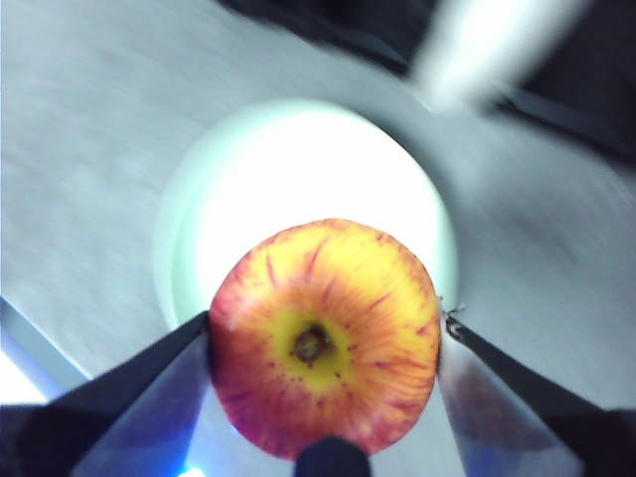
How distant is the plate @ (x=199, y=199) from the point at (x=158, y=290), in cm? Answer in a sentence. The distance of the point at (x=158, y=290) from the plate @ (x=199, y=199) is about 8.2 centimetres.
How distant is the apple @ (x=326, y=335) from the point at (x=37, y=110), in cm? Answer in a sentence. The distance of the point at (x=37, y=110) from the apple @ (x=326, y=335) is about 42.5 centimetres.
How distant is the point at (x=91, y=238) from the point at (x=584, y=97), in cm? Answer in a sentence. The distance of the point at (x=584, y=97) from the point at (x=91, y=238) is about 37.6 centimetres.
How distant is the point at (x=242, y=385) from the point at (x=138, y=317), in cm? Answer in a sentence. The distance of the point at (x=138, y=317) from the point at (x=242, y=385) is about 26.5 centimetres.
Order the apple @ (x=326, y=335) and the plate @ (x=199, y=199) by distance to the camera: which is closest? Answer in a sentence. Comparing the apple @ (x=326, y=335) and the plate @ (x=199, y=199), the smaller distance from the camera belongs to the apple.
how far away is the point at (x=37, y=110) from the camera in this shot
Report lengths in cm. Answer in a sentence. In camera coordinates, the point at (x=37, y=110) has a depth of 41.6 centimetres.
